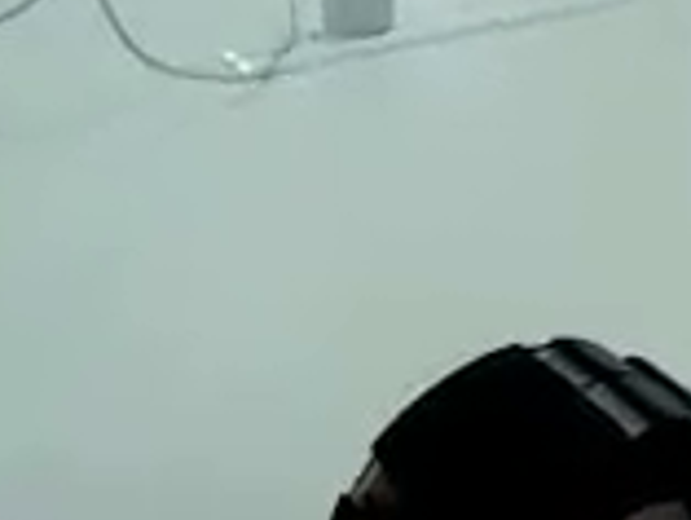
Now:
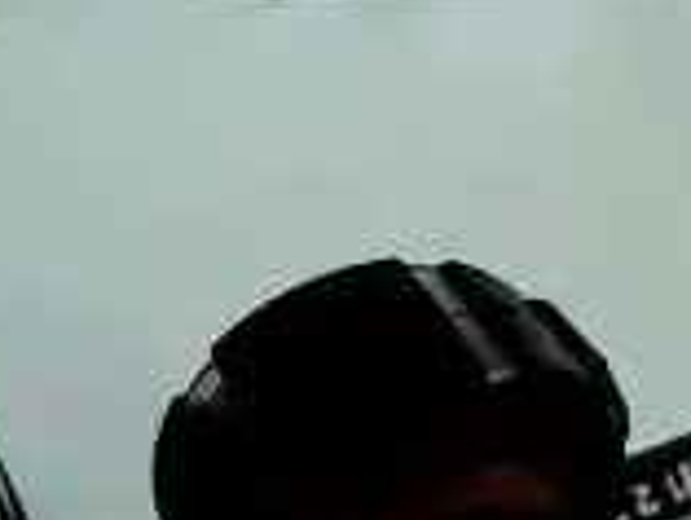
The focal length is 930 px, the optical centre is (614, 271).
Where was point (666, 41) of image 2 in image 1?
[638, 70]
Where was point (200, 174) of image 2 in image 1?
[238, 269]
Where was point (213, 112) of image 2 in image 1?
[233, 206]
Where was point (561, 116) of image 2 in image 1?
[559, 161]
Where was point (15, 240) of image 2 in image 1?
[77, 360]
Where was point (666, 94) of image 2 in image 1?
[650, 124]
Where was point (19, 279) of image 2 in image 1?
[93, 398]
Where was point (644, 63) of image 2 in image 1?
[623, 96]
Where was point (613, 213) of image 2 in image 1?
[630, 249]
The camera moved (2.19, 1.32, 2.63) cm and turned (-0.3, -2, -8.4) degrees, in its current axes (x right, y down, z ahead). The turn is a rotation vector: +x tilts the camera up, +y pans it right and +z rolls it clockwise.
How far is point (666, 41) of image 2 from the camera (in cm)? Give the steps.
In image 1: (638, 70)
Lens distortion: small
Without the rotation = (638, 70) rotated by (0.3, 2, 8.4) degrees = (700, 73)
Shift in x = 700 - 666 = 34 px
Pixels from centre = 700 - 614 = 86 px
Depth = (focal length * move right - pixels from centre * move ahead) / shift = (930 * 2.19 - 86 * 2.63) / 34 = (2036.7 - 226.18) / 34 = 1810.52 / 34 = 53.3 cm
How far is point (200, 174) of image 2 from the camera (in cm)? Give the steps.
In image 1: (238, 269)
Lens distortion: too large to triangulate
Depth ~ 32.3 cm
